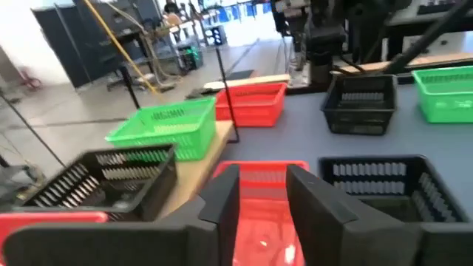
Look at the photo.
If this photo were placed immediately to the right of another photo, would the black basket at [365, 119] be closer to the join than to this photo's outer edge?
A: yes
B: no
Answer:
B
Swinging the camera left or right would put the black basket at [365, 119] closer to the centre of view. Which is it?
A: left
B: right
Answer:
B
